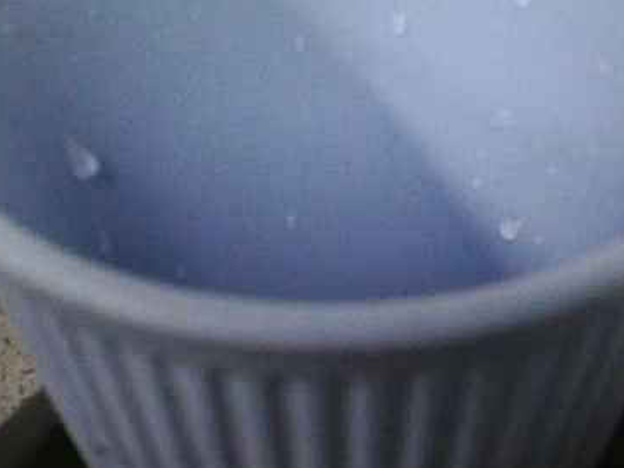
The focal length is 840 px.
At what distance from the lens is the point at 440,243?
13.0 cm

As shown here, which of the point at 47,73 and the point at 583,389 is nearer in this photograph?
the point at 583,389

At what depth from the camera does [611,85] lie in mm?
100

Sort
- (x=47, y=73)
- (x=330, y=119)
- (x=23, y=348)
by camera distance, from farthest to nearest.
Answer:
(x=23, y=348) → (x=330, y=119) → (x=47, y=73)

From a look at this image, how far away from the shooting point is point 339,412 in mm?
62

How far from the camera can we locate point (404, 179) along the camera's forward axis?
12.8cm

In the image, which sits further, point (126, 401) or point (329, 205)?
point (329, 205)

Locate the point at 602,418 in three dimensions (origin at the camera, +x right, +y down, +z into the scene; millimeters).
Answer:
(28, 18, 80)

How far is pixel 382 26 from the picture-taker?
118 millimetres

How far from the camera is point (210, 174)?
12.4 cm

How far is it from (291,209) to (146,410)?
6.8cm

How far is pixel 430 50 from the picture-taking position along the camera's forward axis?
11.7cm

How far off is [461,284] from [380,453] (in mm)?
67

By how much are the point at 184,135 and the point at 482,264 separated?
4.8 cm

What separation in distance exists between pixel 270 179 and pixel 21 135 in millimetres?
42

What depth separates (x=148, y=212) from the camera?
119mm

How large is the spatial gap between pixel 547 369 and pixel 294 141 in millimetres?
70

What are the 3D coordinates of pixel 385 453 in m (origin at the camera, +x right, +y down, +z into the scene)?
(0.006, 0.017, 0.066)

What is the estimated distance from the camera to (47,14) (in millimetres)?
101

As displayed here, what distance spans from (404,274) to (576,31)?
4.8 centimetres

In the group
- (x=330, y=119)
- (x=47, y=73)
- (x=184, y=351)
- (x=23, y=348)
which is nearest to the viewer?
(x=184, y=351)

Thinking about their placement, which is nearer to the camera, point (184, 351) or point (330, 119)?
point (184, 351)

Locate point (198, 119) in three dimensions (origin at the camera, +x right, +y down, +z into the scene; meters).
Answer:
(-0.016, -0.016, 0.119)
